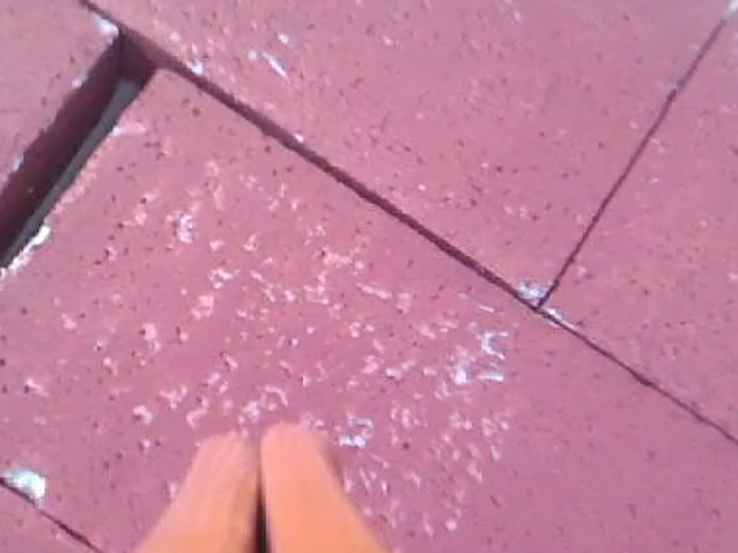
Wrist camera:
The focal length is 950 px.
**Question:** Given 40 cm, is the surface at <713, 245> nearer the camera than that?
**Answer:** yes

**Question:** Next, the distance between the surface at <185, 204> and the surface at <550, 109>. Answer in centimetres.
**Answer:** 10.9

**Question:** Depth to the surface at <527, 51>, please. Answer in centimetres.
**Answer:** 28.5

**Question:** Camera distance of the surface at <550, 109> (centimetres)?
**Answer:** 28.4

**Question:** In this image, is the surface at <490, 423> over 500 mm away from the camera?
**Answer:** no

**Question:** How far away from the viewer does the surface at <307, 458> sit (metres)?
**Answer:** 0.107

